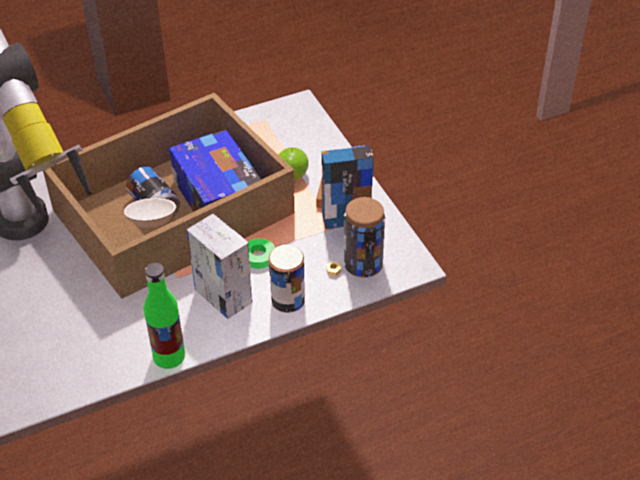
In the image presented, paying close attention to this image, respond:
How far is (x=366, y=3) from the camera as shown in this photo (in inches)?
166.14

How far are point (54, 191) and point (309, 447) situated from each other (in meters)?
1.032

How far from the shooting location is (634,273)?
3.228 meters

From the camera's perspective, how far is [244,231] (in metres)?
2.180

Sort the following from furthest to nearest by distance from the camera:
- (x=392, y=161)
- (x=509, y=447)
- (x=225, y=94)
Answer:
1. (x=225, y=94)
2. (x=392, y=161)
3. (x=509, y=447)

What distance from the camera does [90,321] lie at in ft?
6.712

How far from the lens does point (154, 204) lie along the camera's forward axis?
216.9 centimetres

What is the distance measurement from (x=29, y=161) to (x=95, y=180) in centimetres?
50.1

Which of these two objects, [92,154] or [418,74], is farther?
[418,74]

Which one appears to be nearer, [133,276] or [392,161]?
[133,276]

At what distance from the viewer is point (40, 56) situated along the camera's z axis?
3998mm

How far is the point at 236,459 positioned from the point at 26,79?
1321 mm

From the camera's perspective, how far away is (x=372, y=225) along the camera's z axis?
79.35 inches

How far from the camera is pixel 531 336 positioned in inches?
120.67

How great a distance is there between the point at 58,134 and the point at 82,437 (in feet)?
4.074

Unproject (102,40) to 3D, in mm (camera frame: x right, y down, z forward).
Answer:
(-701, -643, 3529)

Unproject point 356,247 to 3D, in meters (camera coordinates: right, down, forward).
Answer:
(0.068, 0.014, 2.055)

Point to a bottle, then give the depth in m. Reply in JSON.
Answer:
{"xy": [163, 320], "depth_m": 1.871}
